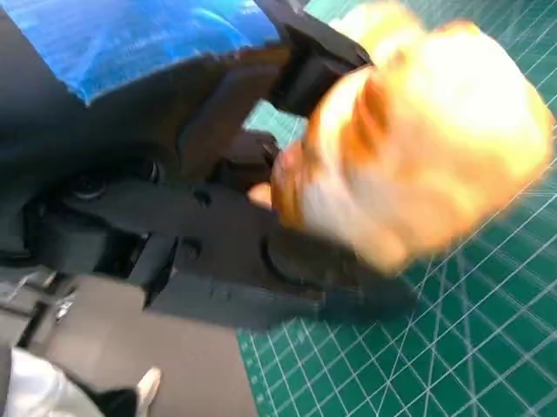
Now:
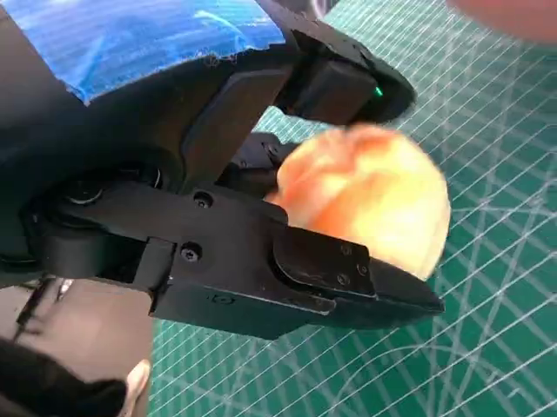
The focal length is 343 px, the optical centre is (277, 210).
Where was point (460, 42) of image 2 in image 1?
out of view
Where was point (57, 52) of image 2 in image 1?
moved
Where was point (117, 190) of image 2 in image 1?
on the gripper
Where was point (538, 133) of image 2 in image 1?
out of view
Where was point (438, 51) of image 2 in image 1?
out of view
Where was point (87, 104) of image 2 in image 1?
on the gripper
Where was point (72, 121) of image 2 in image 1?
on the gripper
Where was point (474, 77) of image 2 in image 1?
out of view
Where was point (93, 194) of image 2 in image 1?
on the gripper
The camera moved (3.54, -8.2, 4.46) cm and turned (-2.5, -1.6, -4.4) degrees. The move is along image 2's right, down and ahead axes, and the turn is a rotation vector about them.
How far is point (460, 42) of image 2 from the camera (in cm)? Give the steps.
Match in image 1: out of view, so can't triangulate
Estimated depth: about 18.3 cm
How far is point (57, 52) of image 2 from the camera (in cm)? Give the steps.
Match in image 1: it moved, so can't triangulate
Estimated depth: about 5.2 cm
